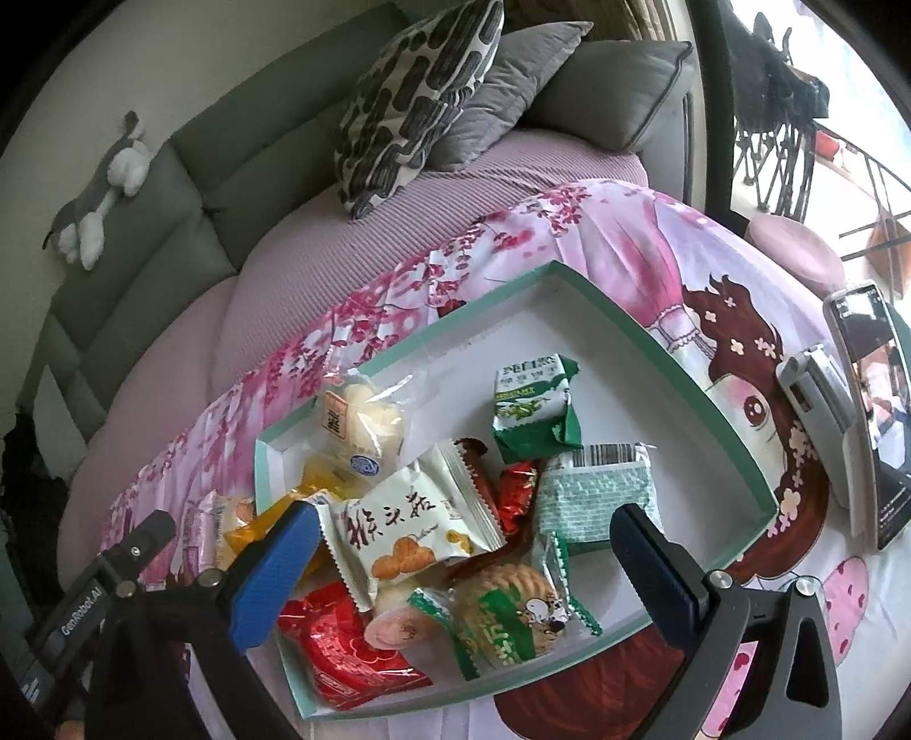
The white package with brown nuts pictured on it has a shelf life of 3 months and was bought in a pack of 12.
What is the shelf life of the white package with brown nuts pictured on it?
3 months
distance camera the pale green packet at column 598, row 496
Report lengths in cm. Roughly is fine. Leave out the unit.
16
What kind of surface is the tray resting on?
It rests on a surface covered with a pink and white cloth printed with flowers and a cartoon girl.
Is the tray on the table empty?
No, it holds wrapped snacks.
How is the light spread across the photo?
Daylight makes the upper right very bright, while the left side and the corners are darker.
